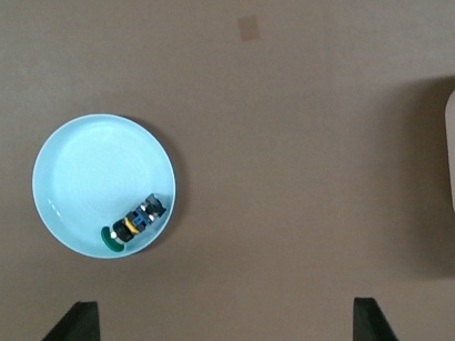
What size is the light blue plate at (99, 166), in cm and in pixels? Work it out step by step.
Actual size ≈ 18.4 cm
Edge pixels: (103, 114), (103, 258)
Size in the image = 258 - 114 = 144 px
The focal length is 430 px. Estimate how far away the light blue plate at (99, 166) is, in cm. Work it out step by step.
Distance = focal length * actual size / size in the image = 430 * 18.4 / 144 = 54.9 cm
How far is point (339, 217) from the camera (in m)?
0.549
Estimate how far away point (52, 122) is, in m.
0.559
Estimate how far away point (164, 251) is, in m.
0.566
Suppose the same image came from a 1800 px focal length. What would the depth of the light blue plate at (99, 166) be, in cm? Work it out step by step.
Distance = focal length * actual size / size in the image = 1800 * 18.4 / 144 = 230.0 cm
